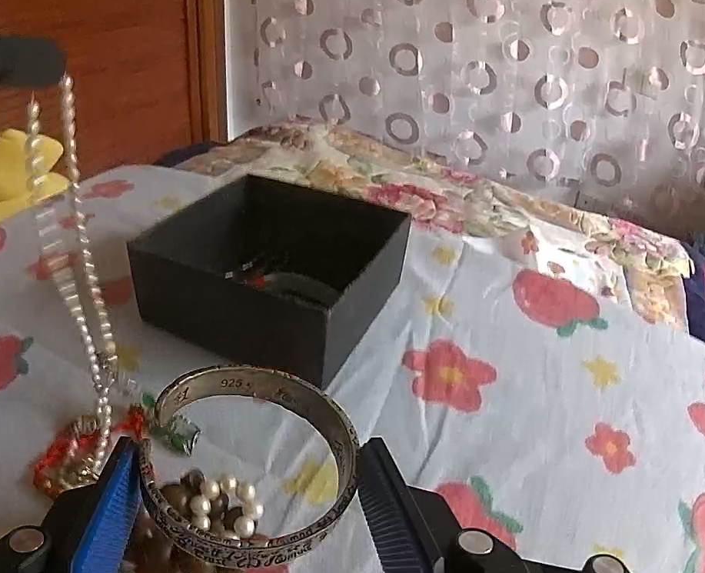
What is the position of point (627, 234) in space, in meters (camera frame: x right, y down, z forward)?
(0.781, -0.159, 1.164)

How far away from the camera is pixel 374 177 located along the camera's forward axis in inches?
49.61

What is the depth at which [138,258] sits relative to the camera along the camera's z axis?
0.244 meters

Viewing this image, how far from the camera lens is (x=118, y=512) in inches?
3.26

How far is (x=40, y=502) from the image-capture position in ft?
0.525

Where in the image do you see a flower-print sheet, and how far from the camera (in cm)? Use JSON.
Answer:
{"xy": [523, 505], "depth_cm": 19.7}

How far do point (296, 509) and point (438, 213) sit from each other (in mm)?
1008

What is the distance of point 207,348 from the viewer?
0.844ft

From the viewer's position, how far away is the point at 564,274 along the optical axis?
96.6 centimetres

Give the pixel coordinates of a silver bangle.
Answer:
(254, 467)

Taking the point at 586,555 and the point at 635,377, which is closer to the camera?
the point at 586,555

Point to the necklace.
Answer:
(84, 244)

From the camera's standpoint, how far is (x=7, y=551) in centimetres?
5.4

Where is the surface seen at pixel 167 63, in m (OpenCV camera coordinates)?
(-0.474, -0.631, 1.136)

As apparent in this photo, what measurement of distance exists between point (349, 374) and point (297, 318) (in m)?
0.059

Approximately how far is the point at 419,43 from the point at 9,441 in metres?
2.079

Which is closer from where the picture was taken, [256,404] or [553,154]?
[256,404]

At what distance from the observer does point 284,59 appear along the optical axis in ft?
6.866

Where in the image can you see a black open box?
[269,267]

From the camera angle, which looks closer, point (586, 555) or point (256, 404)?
point (586, 555)

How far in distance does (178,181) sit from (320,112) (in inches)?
73.26
